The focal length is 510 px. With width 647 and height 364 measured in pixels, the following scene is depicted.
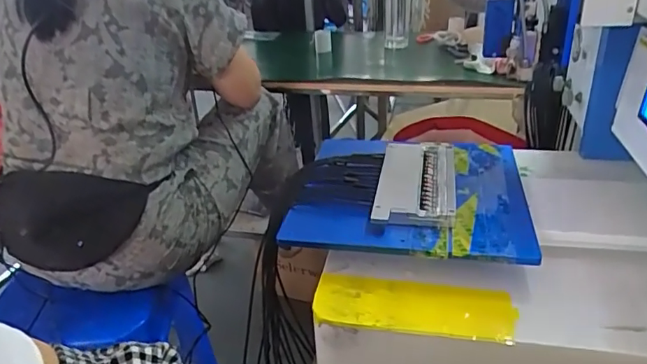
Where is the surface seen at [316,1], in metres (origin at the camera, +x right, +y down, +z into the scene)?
(-0.026, -0.635, 1.787)

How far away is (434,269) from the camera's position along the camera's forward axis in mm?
590

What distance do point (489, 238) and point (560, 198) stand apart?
0.26 metres

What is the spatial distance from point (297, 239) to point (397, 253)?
0.12 m

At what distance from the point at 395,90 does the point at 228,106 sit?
37.7 centimetres

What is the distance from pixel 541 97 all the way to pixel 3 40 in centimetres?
100.6

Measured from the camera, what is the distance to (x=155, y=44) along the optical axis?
836mm

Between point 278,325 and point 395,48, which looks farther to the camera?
point 395,48

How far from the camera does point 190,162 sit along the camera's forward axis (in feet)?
3.09

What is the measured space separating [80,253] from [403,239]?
1.757ft

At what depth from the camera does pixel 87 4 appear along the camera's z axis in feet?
2.62

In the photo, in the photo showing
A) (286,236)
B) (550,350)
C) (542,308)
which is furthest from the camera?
(286,236)

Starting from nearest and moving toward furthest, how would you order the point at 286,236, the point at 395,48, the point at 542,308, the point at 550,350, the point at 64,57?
the point at 550,350, the point at 542,308, the point at 286,236, the point at 64,57, the point at 395,48

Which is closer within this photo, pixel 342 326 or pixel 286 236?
pixel 342 326

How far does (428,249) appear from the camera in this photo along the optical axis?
58.0cm

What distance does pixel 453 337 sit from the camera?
0.51 metres

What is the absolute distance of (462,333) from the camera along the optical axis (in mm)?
515

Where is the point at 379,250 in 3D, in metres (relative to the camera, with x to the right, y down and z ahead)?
(0.065, 0.079, 0.584)

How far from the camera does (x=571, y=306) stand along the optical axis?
0.54m

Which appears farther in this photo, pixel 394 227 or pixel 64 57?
pixel 64 57

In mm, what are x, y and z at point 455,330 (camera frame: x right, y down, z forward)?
(135, 152, 519)

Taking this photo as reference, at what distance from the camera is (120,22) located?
2.614ft

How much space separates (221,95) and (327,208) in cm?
47.4
